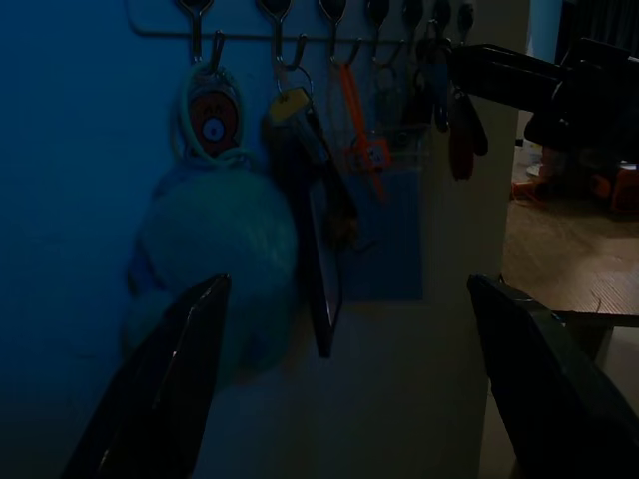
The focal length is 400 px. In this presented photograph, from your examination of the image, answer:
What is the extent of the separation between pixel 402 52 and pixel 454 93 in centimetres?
5.1

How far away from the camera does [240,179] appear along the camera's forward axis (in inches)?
5.64

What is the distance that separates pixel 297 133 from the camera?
0.165 meters

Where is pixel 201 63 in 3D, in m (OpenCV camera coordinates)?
(-0.040, -0.061, 0.136)

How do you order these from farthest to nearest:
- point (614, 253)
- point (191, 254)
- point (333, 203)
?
1. point (614, 253)
2. point (333, 203)
3. point (191, 254)

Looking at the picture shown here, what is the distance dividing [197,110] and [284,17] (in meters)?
0.064

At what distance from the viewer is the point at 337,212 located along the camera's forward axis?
7.52 inches

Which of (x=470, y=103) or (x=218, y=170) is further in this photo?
(x=470, y=103)

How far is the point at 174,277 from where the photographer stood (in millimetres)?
127

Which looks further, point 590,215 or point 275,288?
point 590,215

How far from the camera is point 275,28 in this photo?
168 millimetres

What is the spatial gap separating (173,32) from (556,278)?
0.651 metres

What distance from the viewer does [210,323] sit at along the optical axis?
0.308 ft

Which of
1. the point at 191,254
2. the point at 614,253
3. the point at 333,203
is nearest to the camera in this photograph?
the point at 191,254

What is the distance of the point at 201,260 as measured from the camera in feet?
0.416

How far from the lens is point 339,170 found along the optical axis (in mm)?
213

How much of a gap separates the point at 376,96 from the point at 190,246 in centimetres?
17.3

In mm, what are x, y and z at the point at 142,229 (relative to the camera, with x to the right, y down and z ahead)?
(-57, -4, 129)

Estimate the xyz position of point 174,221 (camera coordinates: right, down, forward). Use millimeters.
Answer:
(-46, -6, 127)

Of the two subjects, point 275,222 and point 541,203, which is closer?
point 275,222

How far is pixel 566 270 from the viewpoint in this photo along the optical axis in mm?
634

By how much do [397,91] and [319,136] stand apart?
0.123m

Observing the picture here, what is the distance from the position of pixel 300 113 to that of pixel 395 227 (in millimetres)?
93
